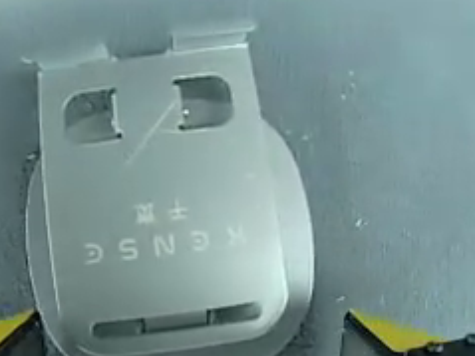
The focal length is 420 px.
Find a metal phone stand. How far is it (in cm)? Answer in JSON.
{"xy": [167, 209], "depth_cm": 10.6}
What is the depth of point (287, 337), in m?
0.12
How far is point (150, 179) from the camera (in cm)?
10.7
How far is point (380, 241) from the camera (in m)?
0.12
